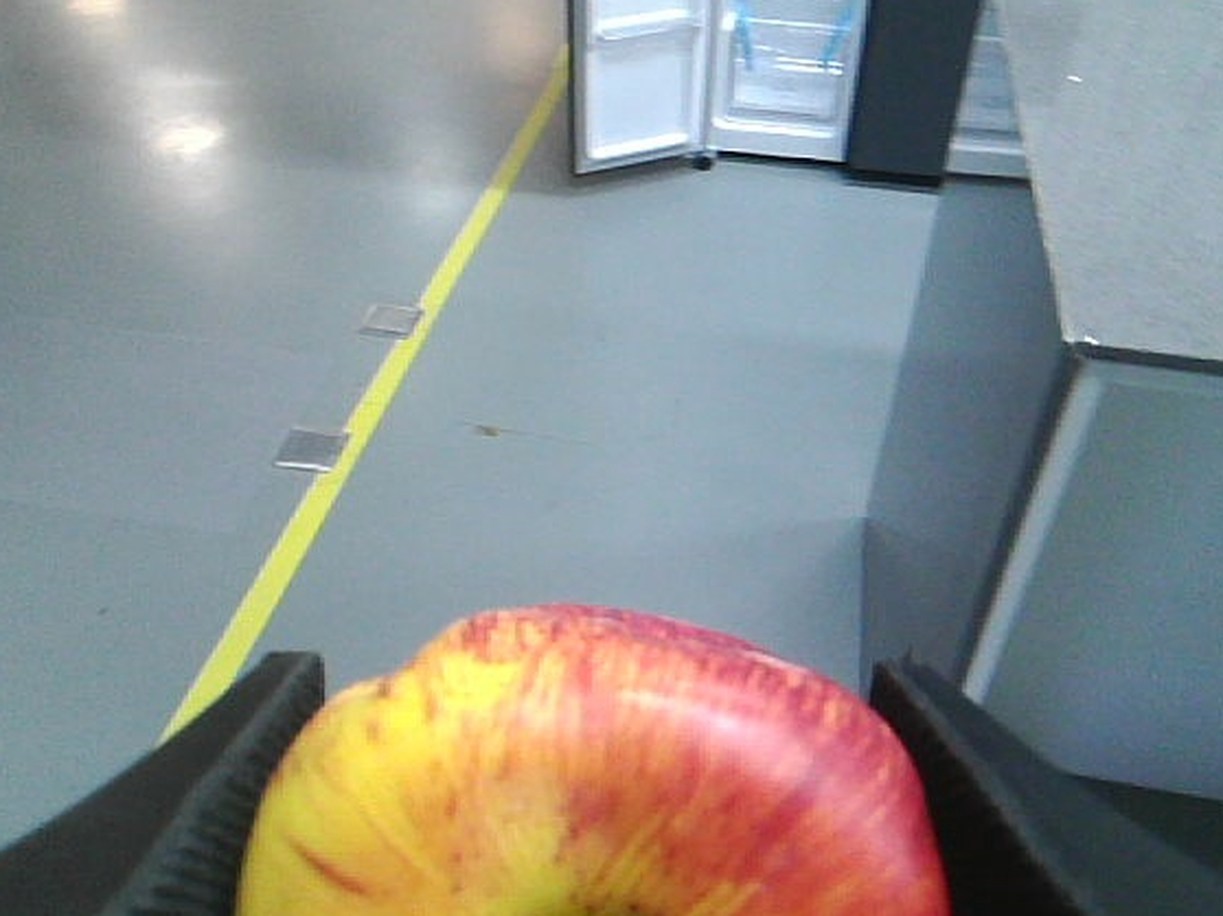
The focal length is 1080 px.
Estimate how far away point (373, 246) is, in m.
2.601
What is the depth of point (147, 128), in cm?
307.6
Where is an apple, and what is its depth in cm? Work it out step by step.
Location: (592, 816)
Opposite edges: (257, 815), (926, 815)
Size in pixels = 926 - 257 = 669 px
Physical size: about 5.8 cm
Distance from the camera = focal length * physical size / size in pixels = 1080 * 5.8 / 669 = 9.4 cm
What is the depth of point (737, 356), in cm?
226.3
